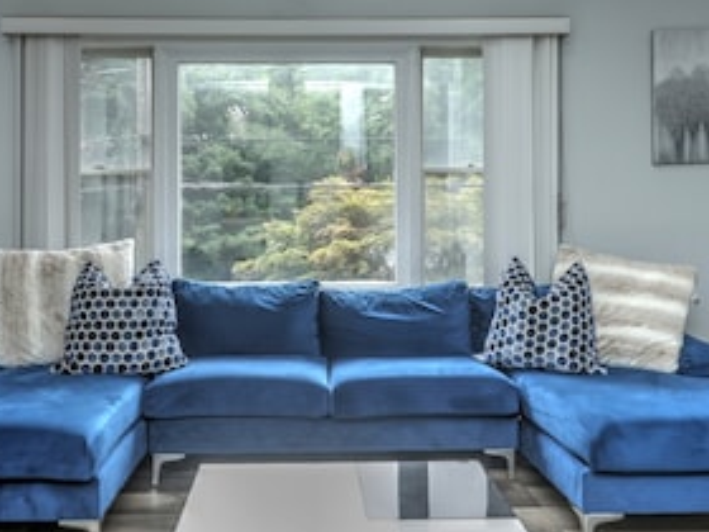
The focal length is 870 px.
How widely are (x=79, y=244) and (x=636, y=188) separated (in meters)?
2.80

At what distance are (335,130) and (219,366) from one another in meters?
1.47

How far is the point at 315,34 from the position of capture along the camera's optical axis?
4216 millimetres

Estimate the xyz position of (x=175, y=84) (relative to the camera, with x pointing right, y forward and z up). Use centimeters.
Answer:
(-89, 428, 91)

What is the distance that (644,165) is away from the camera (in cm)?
447

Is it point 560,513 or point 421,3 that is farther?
point 421,3

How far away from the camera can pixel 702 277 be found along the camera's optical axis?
4.53 metres

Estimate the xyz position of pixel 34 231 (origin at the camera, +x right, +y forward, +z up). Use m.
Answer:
(-1.57, 4.19, 0.17)

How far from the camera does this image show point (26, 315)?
3.56 m

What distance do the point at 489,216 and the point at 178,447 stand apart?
193 centimetres

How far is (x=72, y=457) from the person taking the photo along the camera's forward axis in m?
2.62

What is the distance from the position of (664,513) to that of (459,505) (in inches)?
37.0

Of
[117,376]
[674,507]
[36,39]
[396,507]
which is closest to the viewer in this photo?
[396,507]

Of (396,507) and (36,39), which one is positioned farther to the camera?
(36,39)

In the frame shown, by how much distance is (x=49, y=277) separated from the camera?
3619 mm

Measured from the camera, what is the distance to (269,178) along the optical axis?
4361 mm

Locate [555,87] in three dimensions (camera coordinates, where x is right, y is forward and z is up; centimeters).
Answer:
(99, 433, 89)

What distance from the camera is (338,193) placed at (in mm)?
4393

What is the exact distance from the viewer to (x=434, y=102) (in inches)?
173

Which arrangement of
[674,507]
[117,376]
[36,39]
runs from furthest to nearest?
1. [36,39]
2. [117,376]
3. [674,507]

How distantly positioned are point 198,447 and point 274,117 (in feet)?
5.78

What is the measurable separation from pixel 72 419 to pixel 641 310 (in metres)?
2.30
